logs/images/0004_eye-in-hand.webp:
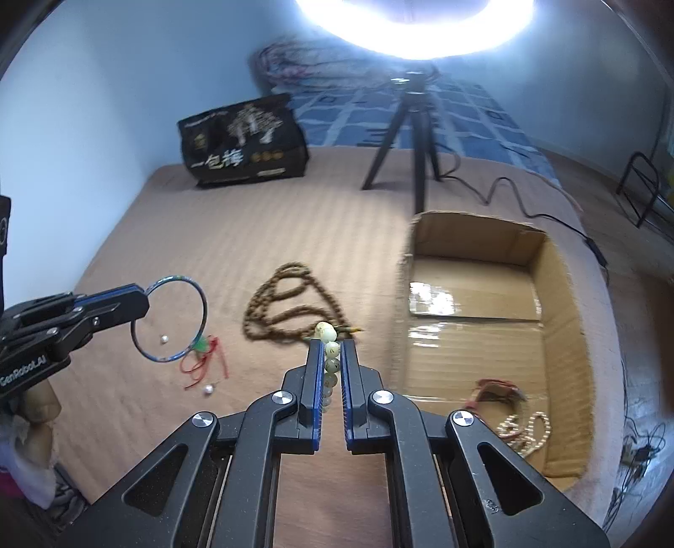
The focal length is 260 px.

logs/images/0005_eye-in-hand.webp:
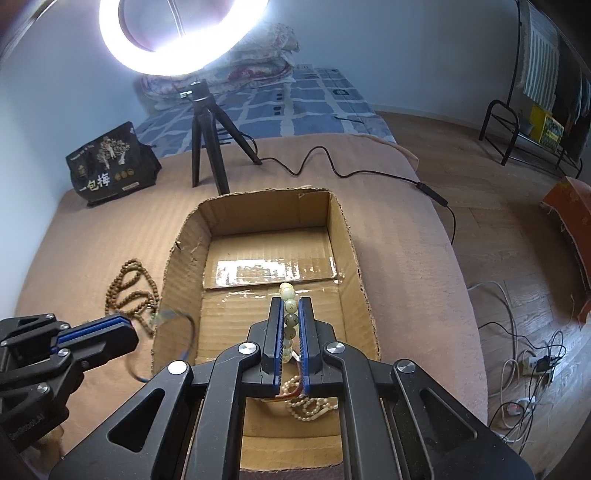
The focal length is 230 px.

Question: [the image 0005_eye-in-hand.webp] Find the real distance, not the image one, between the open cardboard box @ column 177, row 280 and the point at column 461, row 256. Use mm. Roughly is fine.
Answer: 792

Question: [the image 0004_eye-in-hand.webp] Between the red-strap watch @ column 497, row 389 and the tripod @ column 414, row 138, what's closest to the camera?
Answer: red-strap watch

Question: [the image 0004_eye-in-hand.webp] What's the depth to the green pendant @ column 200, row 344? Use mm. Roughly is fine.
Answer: 261

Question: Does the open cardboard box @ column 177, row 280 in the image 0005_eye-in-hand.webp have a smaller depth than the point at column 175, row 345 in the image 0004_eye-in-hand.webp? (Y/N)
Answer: Y

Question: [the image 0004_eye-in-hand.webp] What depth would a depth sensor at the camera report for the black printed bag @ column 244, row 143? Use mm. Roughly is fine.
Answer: 387

